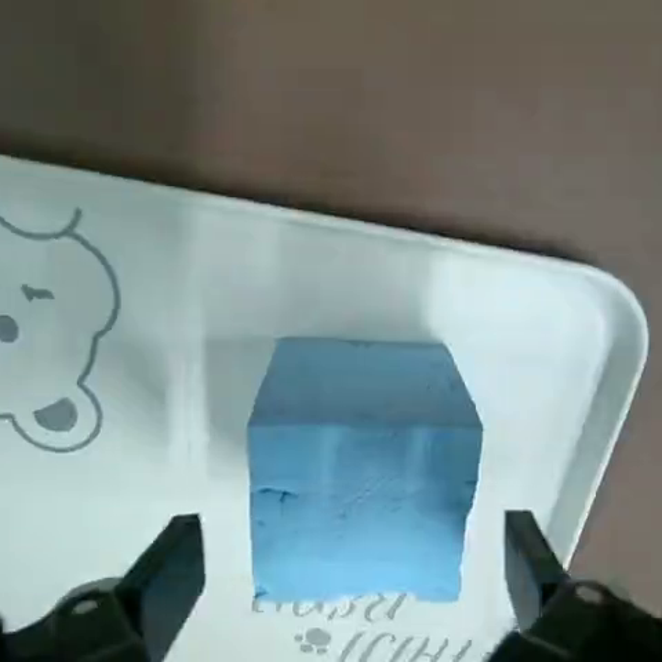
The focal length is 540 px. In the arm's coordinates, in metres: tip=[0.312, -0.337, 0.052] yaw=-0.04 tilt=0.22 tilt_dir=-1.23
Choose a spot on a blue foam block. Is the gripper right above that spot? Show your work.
Blue foam block: at (363, 462)
Spot straight below the gripper: (358, 506)
Error right in the picture ≈ 0.002 m
Error up in the picture ≈ 0.015 m
Picture right, in the arm's axes = (cos(yaw), sin(yaw)) = (cos(-0.04), sin(-0.04)) = (0.999, -0.040)
Picture up, in the arm's axes = (-sin(yaw), cos(yaw)) = (0.040, 0.999)
Move = error right · picture right + error up · picture up = 0.002 · (0.999, -0.040) + 0.015 · (0.040, 0.999) = (0.003, 0.015) m
Target = tip + move = (0.312, -0.337) + (0.003, 0.015) = (0.315, -0.322) m
Length of the move = √(0.003² + 0.015²) = 0.015 m
Lined up (within 0.02 m)? 0.015 < 0.02, so yes
